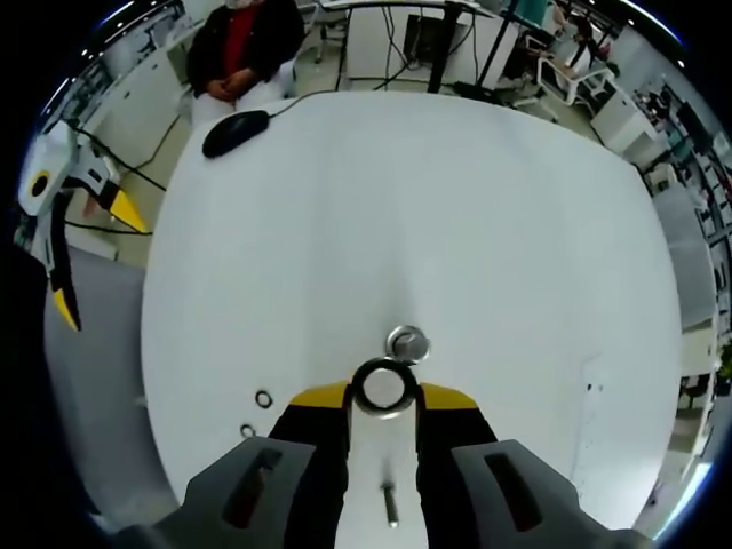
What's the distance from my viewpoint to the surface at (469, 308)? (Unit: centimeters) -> Approx. 21.9 cm
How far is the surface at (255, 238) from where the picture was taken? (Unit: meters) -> Approx. 0.230 m
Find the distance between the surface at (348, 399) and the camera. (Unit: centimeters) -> Approx. 9.1 cm
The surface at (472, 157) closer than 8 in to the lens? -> No
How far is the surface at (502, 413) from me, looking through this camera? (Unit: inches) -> Approx. 7.6 in
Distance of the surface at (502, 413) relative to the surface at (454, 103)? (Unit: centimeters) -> Approx. 43.3 cm
